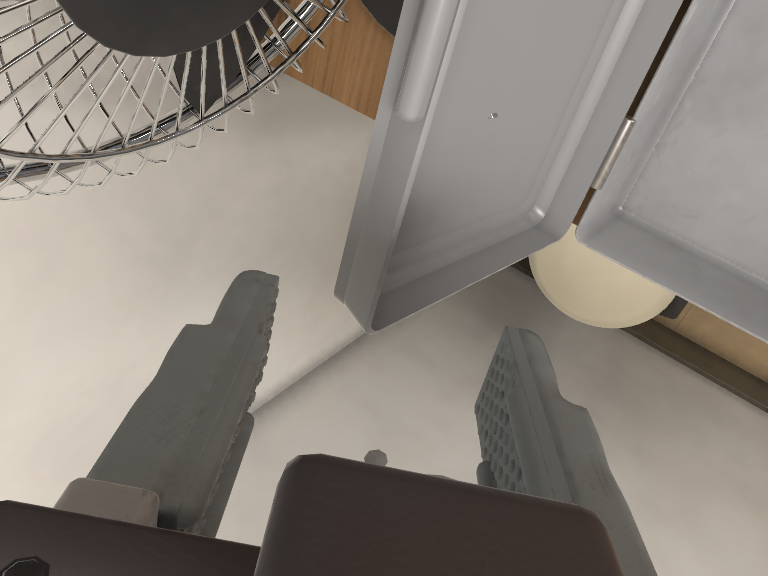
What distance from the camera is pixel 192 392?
103mm

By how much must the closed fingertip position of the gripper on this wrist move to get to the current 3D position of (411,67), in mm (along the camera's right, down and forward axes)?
(8, -78, 11)

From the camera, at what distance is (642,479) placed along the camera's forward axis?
3.084 feet

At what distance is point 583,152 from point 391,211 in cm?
16.6

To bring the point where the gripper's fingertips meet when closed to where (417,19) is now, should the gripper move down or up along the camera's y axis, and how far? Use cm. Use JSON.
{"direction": "up", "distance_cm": 9.3}

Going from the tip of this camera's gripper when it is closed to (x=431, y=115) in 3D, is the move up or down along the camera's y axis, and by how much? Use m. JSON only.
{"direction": "up", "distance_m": 0.067}

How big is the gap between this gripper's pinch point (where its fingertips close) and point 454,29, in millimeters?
89

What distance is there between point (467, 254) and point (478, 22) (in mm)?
118

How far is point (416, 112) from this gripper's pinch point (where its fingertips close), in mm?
70

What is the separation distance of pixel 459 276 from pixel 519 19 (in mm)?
113

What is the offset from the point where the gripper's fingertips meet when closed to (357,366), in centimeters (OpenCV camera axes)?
(-4.4, 11.7, 83.0)

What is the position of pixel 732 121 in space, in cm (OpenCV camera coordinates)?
(18.9, -9.0, 31.9)

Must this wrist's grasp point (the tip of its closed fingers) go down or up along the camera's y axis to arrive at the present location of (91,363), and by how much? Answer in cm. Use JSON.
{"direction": "down", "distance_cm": 5.4}

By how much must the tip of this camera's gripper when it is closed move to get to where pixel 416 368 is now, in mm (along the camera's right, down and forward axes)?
(57, 125, 861)

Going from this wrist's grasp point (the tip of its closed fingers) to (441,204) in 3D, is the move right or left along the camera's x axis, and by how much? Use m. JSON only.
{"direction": "right", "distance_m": 0.027}

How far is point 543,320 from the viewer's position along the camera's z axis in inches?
48.30

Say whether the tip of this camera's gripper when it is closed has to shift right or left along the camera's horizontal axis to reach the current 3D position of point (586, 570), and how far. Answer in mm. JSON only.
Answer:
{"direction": "right", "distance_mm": 18}

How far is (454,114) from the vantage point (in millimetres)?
234

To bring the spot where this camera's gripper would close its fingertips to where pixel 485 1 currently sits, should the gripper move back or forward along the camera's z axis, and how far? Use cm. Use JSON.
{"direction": "forward", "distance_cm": 5.0}

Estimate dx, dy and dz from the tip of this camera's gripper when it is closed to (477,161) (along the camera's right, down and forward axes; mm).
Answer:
(43, -73, 112)
